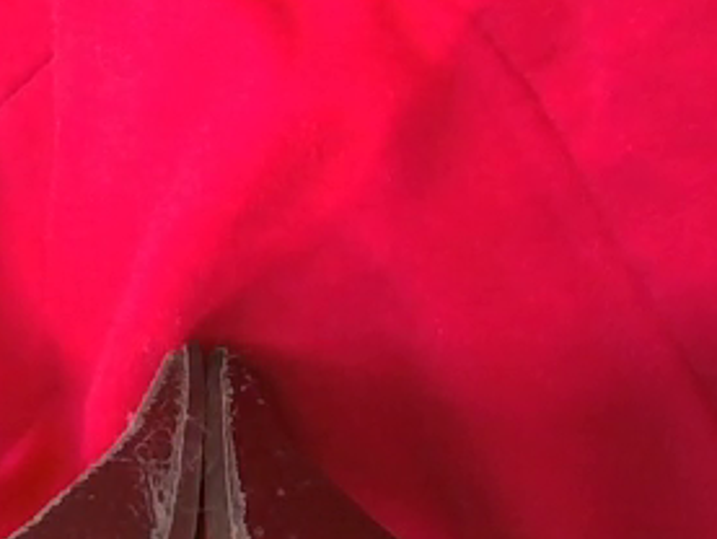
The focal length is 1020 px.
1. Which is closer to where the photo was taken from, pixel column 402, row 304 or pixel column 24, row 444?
pixel column 402, row 304
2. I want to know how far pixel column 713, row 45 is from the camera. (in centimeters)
about 9.4 cm
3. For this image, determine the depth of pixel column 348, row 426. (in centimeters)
about 13.1 cm
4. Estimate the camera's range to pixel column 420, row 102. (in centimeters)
about 11.3 cm
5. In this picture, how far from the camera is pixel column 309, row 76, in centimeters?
about 11.8 cm
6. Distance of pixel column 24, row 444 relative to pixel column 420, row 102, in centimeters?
about 9.9 cm
